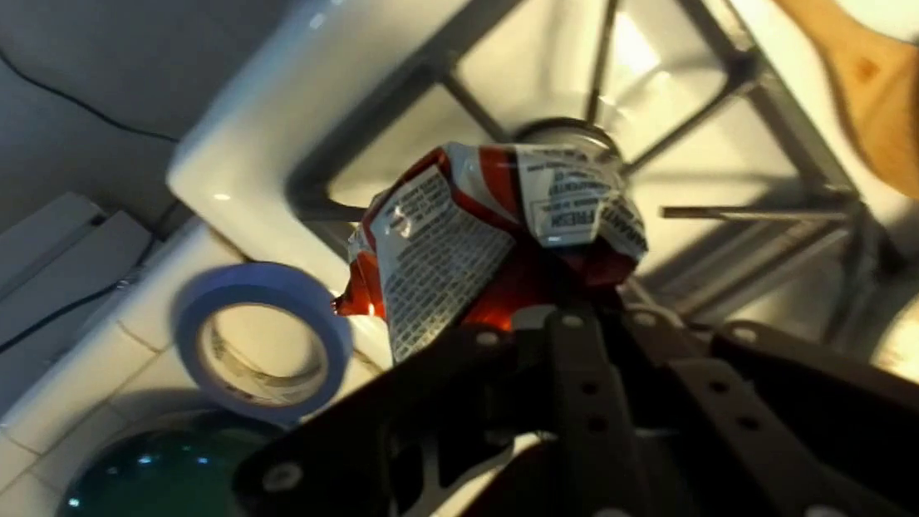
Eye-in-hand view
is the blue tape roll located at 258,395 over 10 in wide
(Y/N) N
